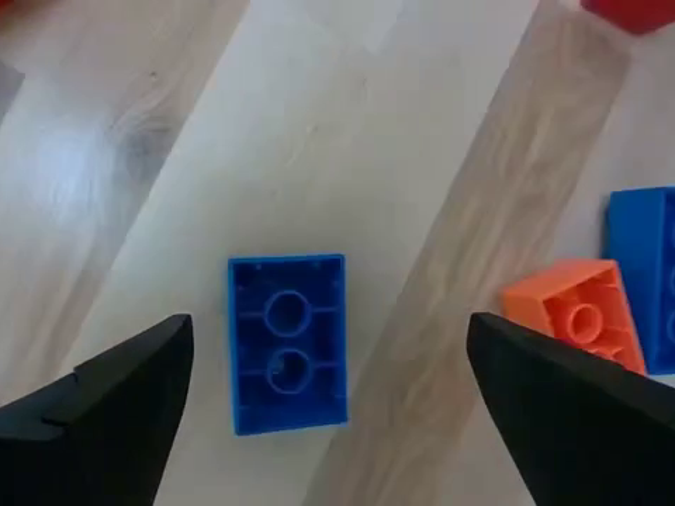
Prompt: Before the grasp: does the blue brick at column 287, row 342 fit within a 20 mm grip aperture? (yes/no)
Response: no

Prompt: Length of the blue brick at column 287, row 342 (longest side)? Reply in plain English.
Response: At its longest, the blue brick at column 287, row 342 measures roughly 50 mm.

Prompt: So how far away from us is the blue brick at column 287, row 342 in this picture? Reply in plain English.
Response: The distance between the lens and the blue brick at column 287, row 342 is 133 mm.

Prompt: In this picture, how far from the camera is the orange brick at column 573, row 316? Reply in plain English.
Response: In this image, the depth of the orange brick at column 573, row 316 is roughly 148 mm.

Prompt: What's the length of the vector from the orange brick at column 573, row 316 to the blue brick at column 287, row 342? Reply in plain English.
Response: As the crow flies, the orange brick at column 573, row 316 to the blue brick at column 287, row 342 is 95 mm.

